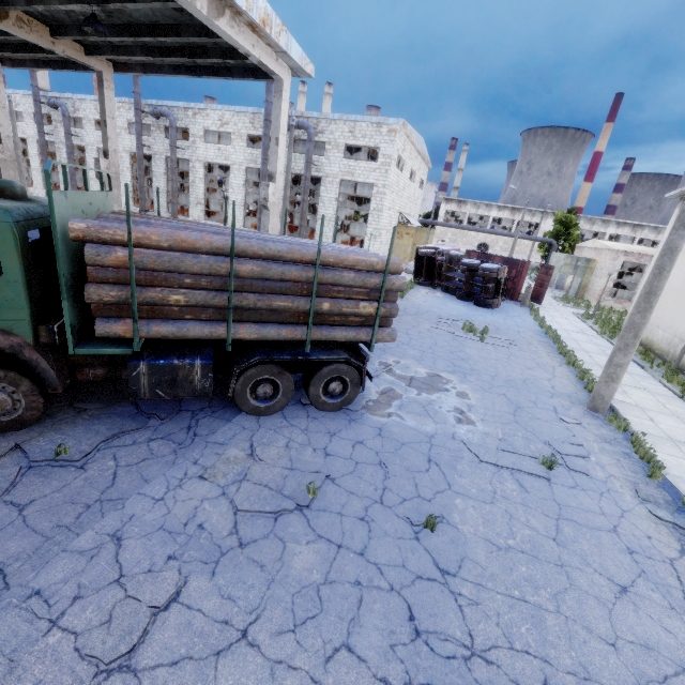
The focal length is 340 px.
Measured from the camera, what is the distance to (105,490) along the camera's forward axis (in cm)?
506

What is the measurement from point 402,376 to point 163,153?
3480cm

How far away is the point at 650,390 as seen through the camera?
12.6m

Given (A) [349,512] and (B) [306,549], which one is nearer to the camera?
(B) [306,549]

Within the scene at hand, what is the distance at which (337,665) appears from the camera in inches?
139

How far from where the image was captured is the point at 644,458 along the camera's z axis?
8008 mm

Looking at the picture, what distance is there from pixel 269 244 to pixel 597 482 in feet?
26.3

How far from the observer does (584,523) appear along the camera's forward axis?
5891 millimetres

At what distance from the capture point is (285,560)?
4480 millimetres

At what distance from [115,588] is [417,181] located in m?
40.8

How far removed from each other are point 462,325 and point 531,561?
12395 millimetres

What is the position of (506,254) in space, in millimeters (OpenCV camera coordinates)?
(29336, -15767, 61156)

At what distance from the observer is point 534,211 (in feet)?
190

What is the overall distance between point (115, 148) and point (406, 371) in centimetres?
1335

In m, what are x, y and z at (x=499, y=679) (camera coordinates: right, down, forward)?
(1.66, 3.56, 3.62)

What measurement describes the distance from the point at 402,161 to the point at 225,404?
28.9m

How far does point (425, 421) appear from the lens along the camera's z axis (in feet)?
27.0

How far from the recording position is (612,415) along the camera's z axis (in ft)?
31.9

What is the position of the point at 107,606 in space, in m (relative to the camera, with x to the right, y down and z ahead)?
(-2.54, 2.85, 3.70)

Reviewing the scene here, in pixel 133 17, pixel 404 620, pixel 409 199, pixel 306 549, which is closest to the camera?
pixel 404 620

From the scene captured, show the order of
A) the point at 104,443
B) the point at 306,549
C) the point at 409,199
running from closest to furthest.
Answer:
the point at 306,549 < the point at 104,443 < the point at 409,199

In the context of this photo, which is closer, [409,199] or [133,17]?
[133,17]

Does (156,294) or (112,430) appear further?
(112,430)
